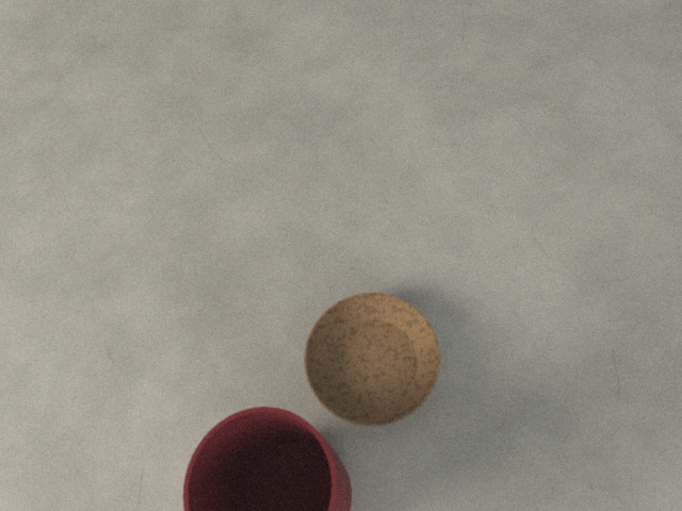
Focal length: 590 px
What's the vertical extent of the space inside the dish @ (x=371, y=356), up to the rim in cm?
1.3 cm.

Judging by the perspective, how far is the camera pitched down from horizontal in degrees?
65°.

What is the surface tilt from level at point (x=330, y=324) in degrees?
48°.

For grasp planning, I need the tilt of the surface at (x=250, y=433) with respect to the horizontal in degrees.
89°.

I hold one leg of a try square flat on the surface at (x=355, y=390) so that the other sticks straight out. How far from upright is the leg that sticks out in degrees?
0°.

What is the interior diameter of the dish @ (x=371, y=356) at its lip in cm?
7.2 cm.

